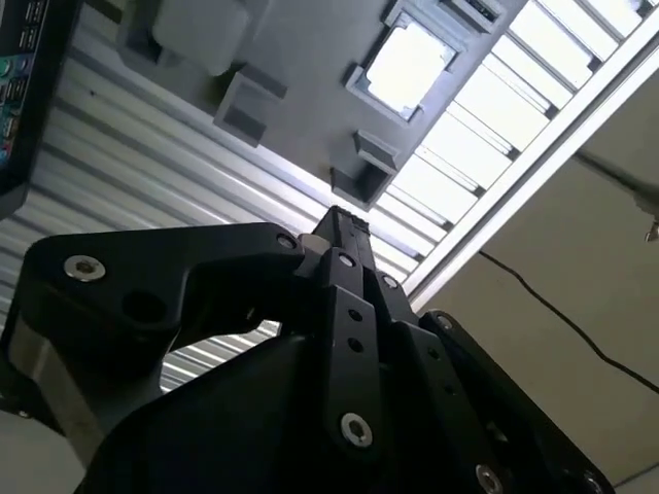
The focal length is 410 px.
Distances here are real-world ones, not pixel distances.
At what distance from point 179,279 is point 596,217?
35.22 inches

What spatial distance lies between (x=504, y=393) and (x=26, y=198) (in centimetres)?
37.2

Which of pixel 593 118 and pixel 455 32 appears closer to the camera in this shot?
pixel 455 32

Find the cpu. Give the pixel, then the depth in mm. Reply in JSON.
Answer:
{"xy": [409, 64], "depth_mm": 271}

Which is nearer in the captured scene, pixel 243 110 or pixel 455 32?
pixel 455 32

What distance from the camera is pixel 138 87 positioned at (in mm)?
295

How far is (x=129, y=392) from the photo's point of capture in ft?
0.218

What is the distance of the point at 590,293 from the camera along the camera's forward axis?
1.079 meters

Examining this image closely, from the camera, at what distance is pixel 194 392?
64 mm

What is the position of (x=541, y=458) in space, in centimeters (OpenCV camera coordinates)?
(4.2, 4.2, 8.1)

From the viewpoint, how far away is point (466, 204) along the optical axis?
351 mm

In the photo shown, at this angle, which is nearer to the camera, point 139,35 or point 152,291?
point 152,291

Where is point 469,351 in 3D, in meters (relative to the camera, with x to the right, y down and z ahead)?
(0.037, 0.028, 0.106)

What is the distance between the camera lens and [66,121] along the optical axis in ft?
1.007

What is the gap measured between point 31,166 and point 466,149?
0.340 meters

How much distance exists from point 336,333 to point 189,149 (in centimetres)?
28.0

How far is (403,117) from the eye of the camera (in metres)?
0.295

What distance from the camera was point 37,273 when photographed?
6.5 centimetres

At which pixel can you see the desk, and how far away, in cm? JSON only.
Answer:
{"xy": [494, 103], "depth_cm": 30.7}
